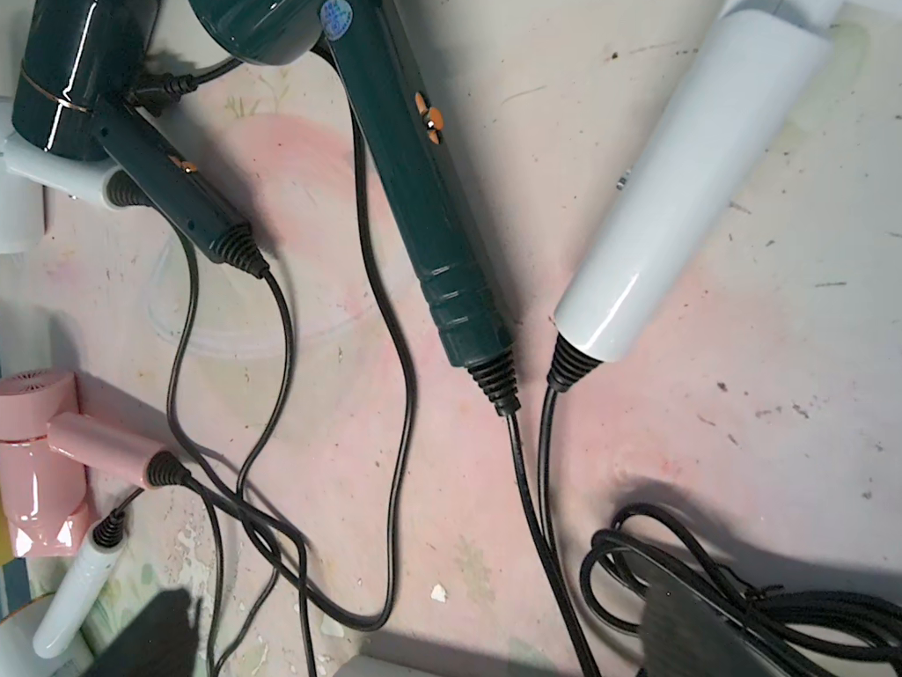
what side of the dark green blow dryer handle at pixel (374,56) is the gripper on, horizontally speaking, in this image?
[1] right
[2] left
=> [1] right
To reach the dark green blow dryer handle, does the gripper need to move down or up in the image?
[1] down
[2] up
=> [2] up
